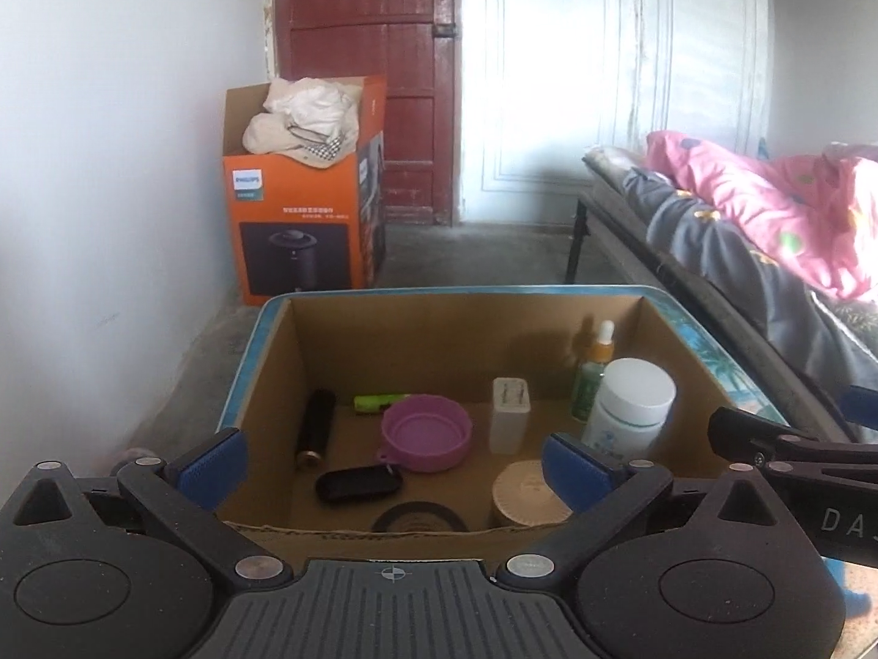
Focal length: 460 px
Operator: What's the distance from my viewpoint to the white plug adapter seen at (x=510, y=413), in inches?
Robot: 13.2
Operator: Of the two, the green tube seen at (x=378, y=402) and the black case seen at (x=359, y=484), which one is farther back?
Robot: green tube
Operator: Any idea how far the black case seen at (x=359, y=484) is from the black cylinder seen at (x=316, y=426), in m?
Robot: 0.071
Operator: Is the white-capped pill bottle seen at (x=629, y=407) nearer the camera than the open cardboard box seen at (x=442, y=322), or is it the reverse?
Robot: white-capped pill bottle
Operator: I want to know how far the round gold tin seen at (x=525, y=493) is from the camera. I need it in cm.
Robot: 26.8
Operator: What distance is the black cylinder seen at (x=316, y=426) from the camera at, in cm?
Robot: 37.3
